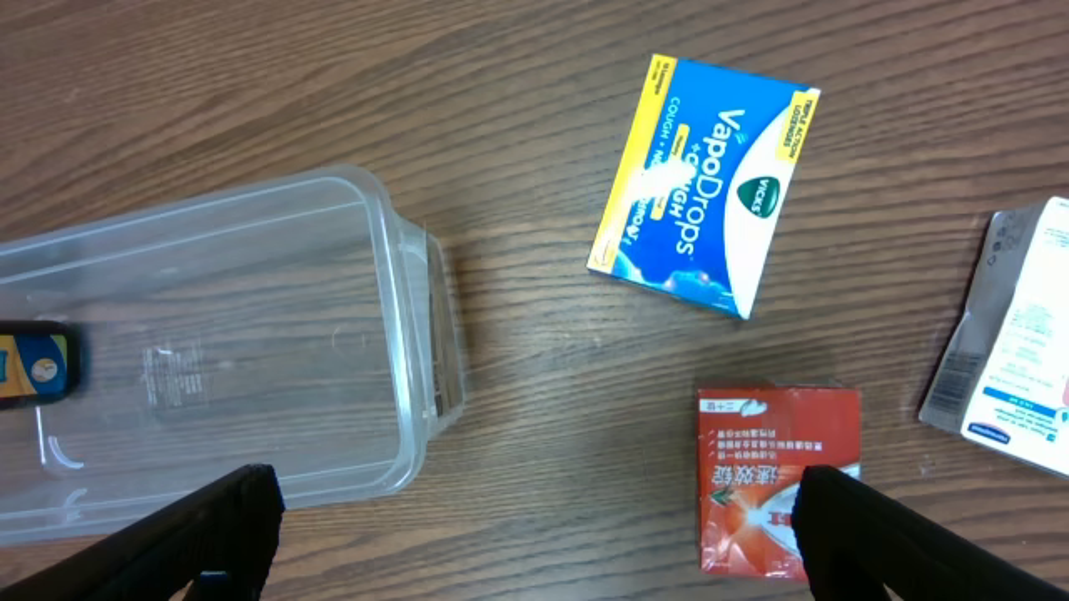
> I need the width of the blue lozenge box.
8 cm
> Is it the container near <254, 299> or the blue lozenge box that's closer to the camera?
The blue lozenge box
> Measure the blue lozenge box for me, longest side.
11 cm
